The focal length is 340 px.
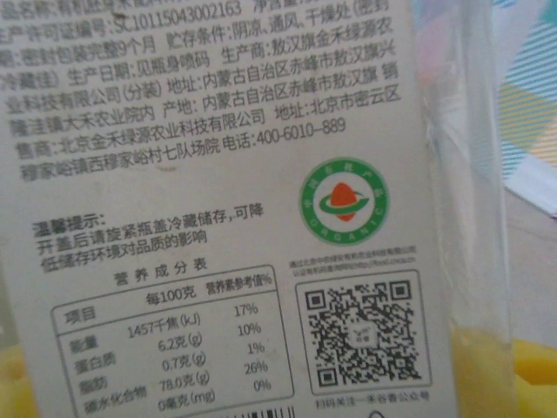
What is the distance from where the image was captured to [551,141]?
1.661ft

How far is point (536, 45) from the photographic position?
0.46 m

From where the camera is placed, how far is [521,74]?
19.26 inches

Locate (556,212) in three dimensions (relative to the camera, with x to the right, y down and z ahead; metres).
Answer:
(0.462, 0.003, 0.552)

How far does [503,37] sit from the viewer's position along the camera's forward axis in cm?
48.2

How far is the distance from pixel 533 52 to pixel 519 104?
75 millimetres

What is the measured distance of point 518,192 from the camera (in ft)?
1.92

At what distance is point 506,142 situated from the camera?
0.56 meters

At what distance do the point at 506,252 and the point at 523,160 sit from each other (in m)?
0.16

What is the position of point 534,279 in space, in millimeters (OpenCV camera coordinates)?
(382, 102, 494)

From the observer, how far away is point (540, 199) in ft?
1.84

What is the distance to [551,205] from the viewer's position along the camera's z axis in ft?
1.82

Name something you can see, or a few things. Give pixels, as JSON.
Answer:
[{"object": "white-labelled bottle", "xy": [218, 175]}]
